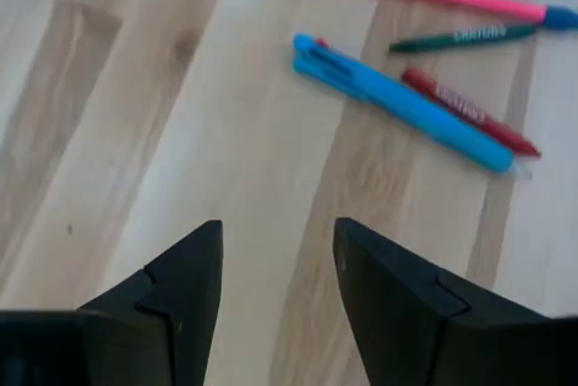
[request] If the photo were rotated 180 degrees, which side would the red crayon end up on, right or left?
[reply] left
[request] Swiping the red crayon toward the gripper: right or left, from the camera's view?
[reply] left
